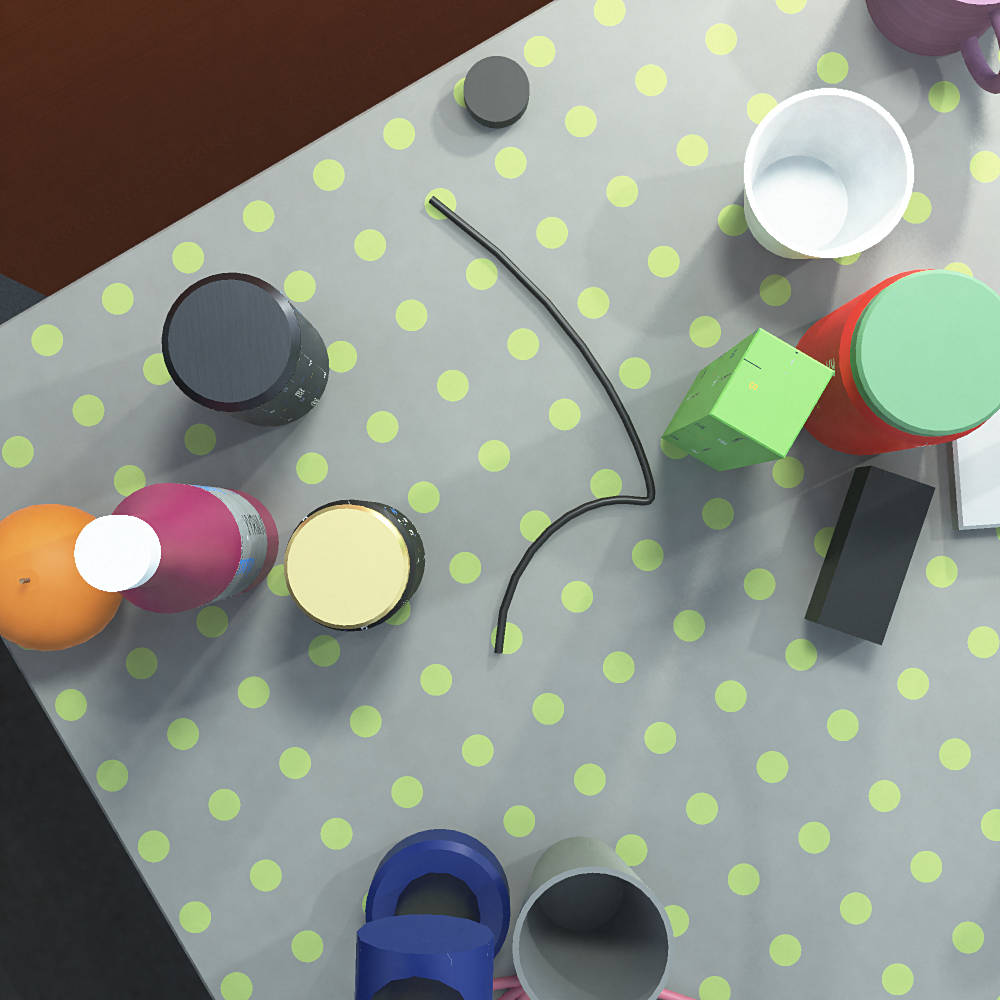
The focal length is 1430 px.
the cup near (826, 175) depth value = 79.3 centimeters
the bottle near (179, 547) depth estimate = 61.2 centimeters
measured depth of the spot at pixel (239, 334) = 67.4 centimeters
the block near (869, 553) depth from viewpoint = 76.2 centimeters
